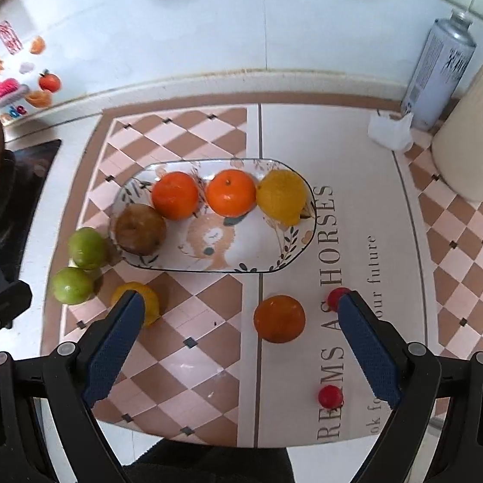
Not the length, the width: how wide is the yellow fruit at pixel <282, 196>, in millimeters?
It measures about 61 millimeters.
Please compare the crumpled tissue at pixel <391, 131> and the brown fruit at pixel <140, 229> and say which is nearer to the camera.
Going with the brown fruit.
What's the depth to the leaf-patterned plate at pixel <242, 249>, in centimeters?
Roughly 32.8 centimeters from the viewpoint.
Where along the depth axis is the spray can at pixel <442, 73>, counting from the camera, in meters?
It's 0.278 meters away.
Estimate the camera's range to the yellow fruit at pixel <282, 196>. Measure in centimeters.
Somewhere near 29.6 centimeters.
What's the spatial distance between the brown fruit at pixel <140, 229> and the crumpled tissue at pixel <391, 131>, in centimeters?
41.7 centimeters or so.
